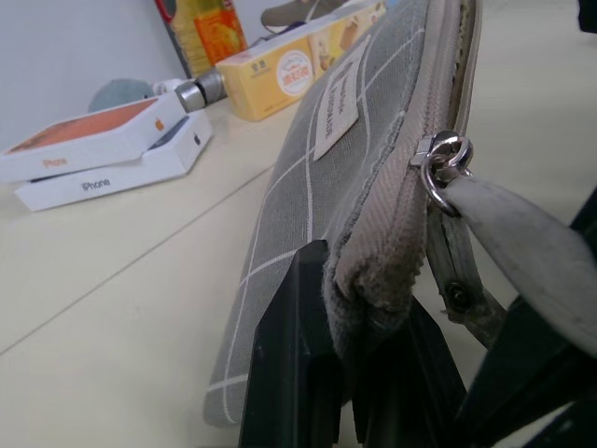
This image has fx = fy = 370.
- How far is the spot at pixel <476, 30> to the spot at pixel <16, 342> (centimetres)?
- 26cm
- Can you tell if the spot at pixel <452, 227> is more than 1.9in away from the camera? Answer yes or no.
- yes
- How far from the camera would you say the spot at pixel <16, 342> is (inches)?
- 8in
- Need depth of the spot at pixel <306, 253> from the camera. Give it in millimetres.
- 79mm
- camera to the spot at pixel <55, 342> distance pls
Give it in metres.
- 0.19m
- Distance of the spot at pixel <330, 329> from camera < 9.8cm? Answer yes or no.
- yes
